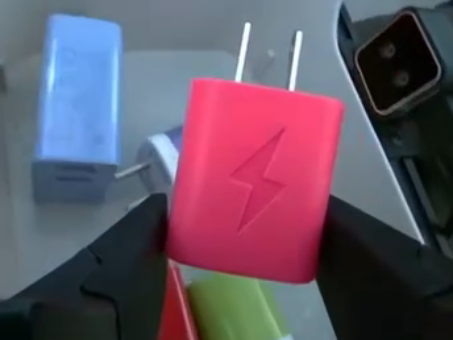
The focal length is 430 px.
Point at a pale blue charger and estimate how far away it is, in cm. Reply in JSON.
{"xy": [77, 106], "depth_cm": 14.2}
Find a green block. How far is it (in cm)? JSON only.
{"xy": [241, 319], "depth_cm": 14.5}
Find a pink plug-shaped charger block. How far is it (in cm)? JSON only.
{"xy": [252, 181], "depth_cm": 8.7}
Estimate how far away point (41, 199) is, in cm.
16.5
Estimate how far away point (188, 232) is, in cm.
8.8
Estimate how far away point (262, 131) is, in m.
0.087
